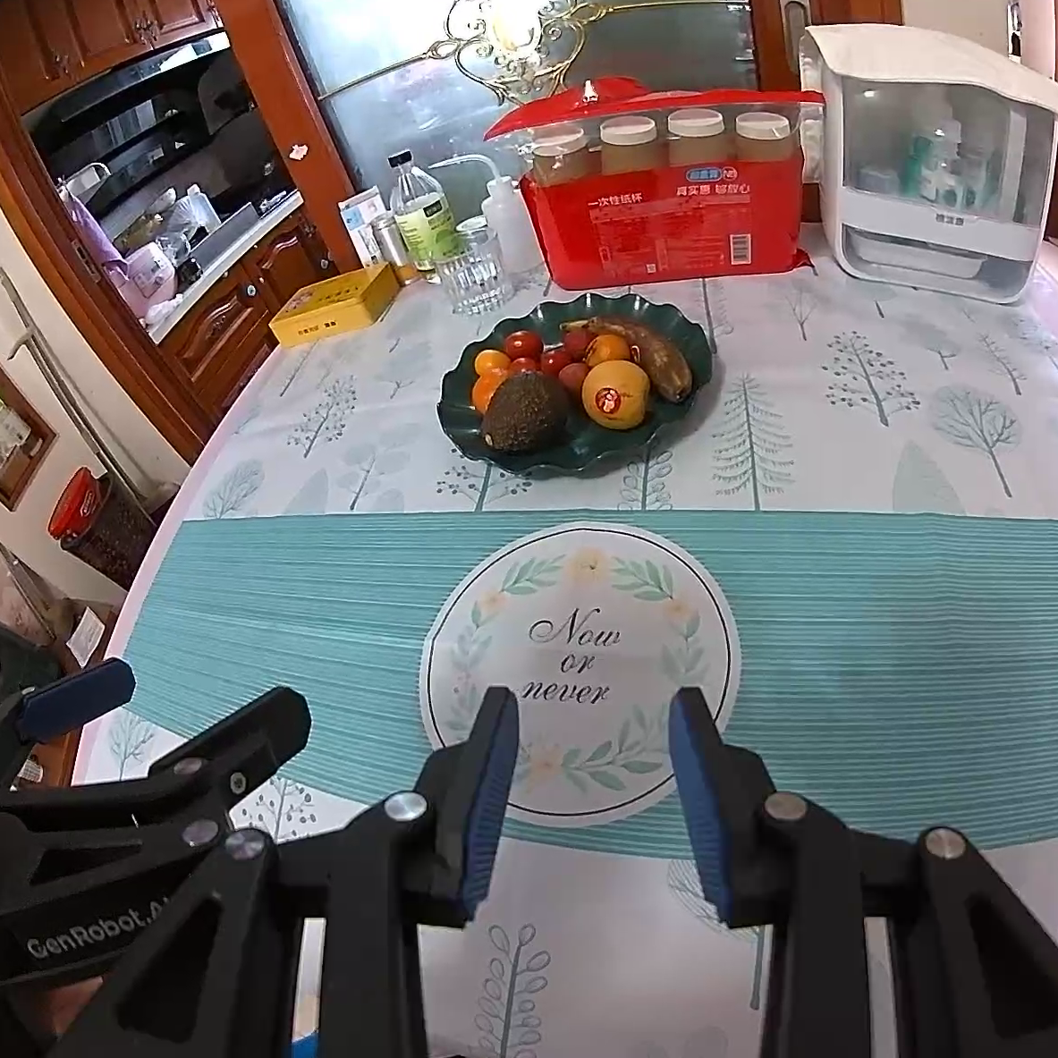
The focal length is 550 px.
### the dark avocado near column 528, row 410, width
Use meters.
0.063 m, roughly.

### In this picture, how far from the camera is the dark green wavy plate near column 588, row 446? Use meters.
About 0.425 m from the camera.

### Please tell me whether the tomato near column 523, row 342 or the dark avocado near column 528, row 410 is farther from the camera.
My answer is the tomato.

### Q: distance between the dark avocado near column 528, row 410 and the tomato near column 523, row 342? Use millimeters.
That's roughly 135 mm.

